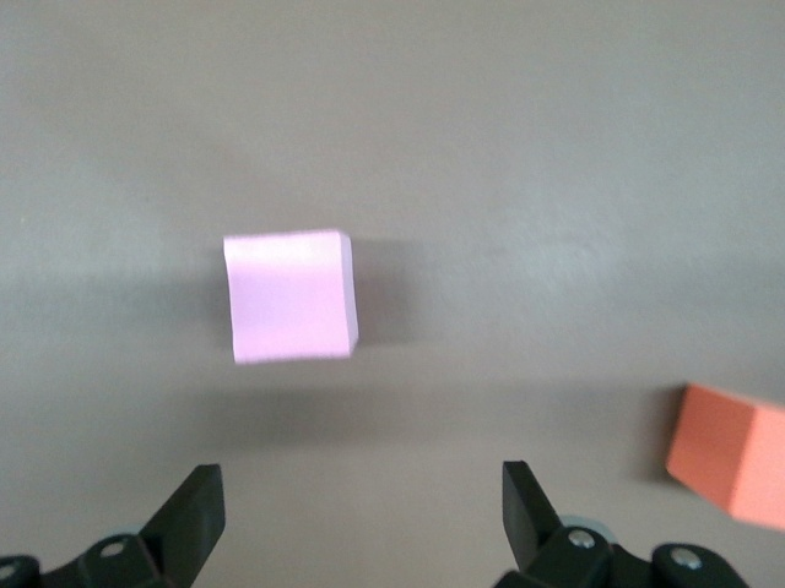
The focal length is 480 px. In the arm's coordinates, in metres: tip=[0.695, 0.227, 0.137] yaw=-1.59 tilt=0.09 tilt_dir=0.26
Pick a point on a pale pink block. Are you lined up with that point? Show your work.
Pale pink block: at (290, 278)
Where the gripper would land: (381, 384)
Offset right in the picture ≈ -0.042 m
Offset up in the picture ≈ 0.066 m
Picture right, in the arm's axes = (cos(yaw), sin(yaw)) = (cos(-1.59), sin(-1.59)) = (-0.019, -1.000)
Picture up, in the arm's axes = (-sin(yaw), cos(yaw)) = (1.000, -0.019)
Move = offset right × picture right + offset up × picture up = -0.042 × (-0.019, -1.000) + 0.066 × (1.000, -0.019) = (0.067, 0.041) m
New position = tip + move = (0.695, 0.227) + (0.067, 0.041) = (0.762, 0.268) m
Length of the move = √(0.067² + 0.041²) = 0.079 m
Lined up (within 0.02 m)? 0.079 ≥ 0.02, so no
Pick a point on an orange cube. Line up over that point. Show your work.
Orange cube: at (726, 456)
Where the gripper would land: (381, 384)
Offset right in the picture ≈ 0.188 m
Offset up in the picture ≈ -0.032 m
Picture right, in the arm's axes = (cos(yaw), sin(yaw)) = (cos(-1.59), sin(-1.59)) = (-0.019, -1.000)
Picture up, in the arm's axes = (-sin(yaw), cos(yaw)) = (1.000, -0.019)
Move = offset right × picture right + offset up × picture up = 0.188 × (-0.019, -1.000) + (-0.032) × (1.000, -0.019) = (-0.036, -0.187) m
New position = tip + move = (0.695, 0.227) + (-0.036, -0.187) = (0.659, 0.040) m
Length of the move = √((-0.036)² + (-0.187)²) = 0.190 m
Lined up before moving (within 0.02 m)? 0.190 ≥ 0.02, so no
